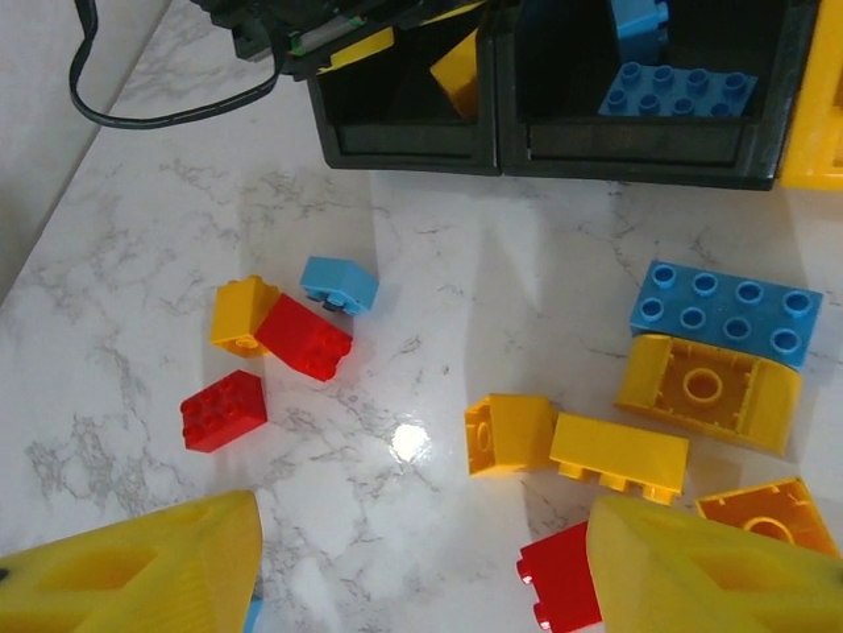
1. To focus on the blue lego at x=744, y=315 instead of the red lego at x=229, y=408, should a photographer set the lens farther or nearer?
1: nearer
2: farther
1
2. If the red lego at x=229, y=408 slid straight toward the gripper, which way would it move across this image, left or right?
1: right
2: left
1
3. Would denying that the red lego at x=229, y=408 is to the left of the blue lego at x=744, y=315 be a mistake?
1: yes
2: no
1
4. Consider two claims. First: the yellow lego at x=733, y=396 is farther from the lens than the red lego at x=229, y=408. Second: the red lego at x=229, y=408 is farther from the lens than the yellow lego at x=733, y=396. Which one is wrong, the first claim or the second claim?
1: the second claim
2: the first claim
2
